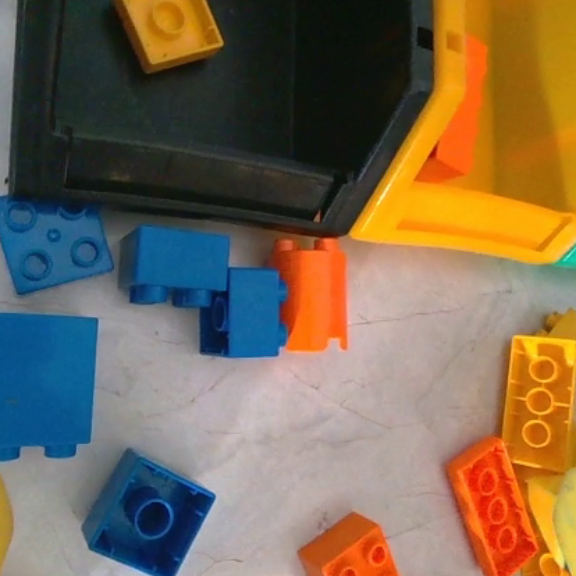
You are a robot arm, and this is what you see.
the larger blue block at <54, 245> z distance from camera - 17.4 cm
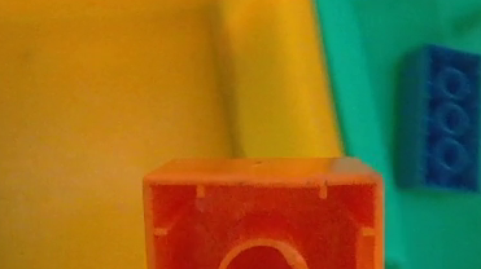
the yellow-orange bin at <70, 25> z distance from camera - 19.6 cm
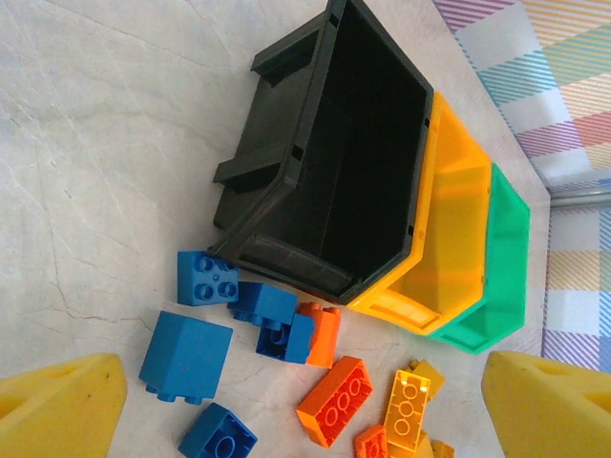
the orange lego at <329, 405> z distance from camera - 28.5 cm
